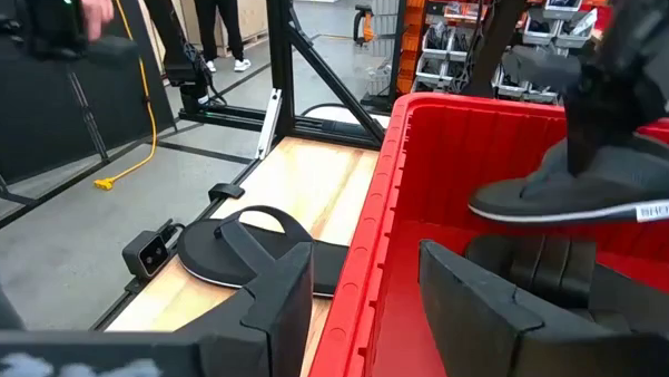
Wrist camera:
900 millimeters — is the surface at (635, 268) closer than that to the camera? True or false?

true

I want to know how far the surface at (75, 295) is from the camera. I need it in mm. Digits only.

1464

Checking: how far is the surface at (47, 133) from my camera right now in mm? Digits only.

2098

